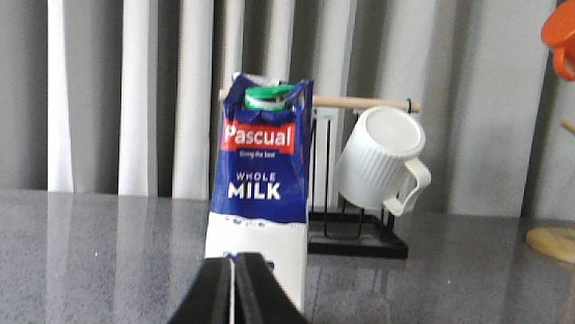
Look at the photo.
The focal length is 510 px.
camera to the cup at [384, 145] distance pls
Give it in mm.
~557 mm
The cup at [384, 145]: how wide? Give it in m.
~0.101 m
